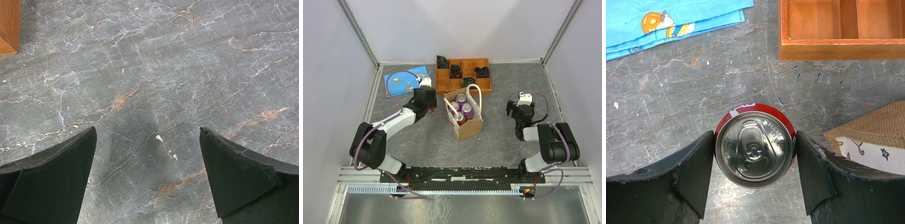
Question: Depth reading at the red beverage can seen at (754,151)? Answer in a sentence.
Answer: The depth is 5.0 in.

